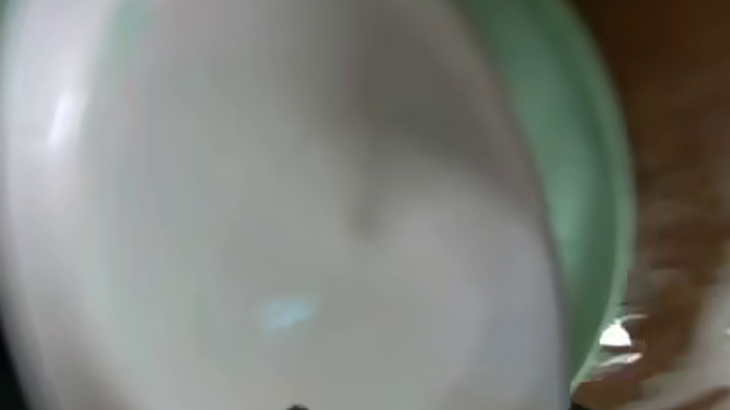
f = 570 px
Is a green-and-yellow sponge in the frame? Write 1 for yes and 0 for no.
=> 0
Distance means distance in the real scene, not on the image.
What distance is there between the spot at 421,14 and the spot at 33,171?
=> 0.159 m
